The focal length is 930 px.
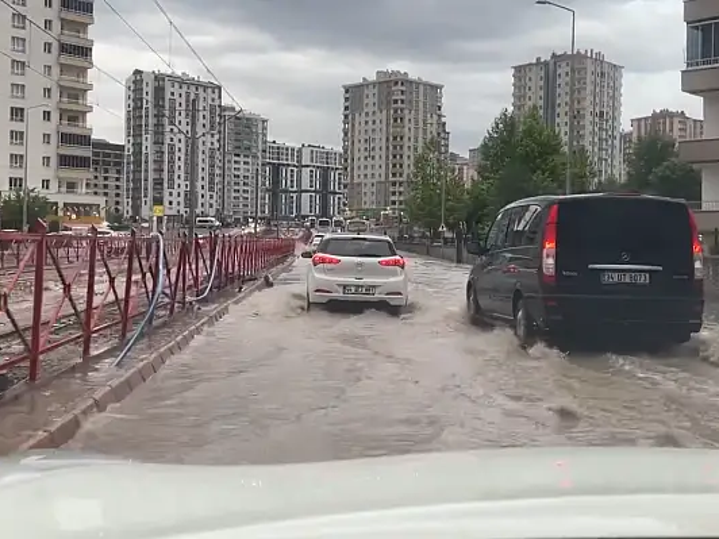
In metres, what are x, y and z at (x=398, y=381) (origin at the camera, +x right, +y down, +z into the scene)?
(0.39, 1.12, 9.31)

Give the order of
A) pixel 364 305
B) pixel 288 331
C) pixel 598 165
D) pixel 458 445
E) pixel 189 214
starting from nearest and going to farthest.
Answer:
pixel 458 445 → pixel 288 331 → pixel 364 305 → pixel 189 214 → pixel 598 165

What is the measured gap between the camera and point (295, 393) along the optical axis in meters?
8.58

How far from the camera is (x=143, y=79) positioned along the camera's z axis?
47.4 metres

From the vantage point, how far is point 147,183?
193 ft

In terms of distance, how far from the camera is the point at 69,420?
6.61 meters

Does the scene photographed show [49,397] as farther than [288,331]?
No

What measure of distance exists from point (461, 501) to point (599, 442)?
4.58 meters

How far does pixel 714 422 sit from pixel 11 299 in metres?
5.83

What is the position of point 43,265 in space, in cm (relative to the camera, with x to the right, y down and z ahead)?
(-283, -4, 828)

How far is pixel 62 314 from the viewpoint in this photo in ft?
31.5

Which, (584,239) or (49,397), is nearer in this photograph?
(49,397)

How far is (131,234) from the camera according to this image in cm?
1203

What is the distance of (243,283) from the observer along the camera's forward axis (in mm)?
24583

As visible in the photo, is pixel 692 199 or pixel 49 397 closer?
pixel 49 397

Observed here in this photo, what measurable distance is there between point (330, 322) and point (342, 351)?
11.7 feet

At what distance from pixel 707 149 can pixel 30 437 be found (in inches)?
1329

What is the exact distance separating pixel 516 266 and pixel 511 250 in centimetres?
42

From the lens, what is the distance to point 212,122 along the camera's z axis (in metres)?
46.5

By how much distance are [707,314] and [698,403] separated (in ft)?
32.4

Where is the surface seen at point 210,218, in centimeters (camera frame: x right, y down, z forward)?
(-1188, -408, 7358)

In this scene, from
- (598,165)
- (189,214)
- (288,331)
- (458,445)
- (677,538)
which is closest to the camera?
(677,538)

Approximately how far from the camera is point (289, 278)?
1125 inches
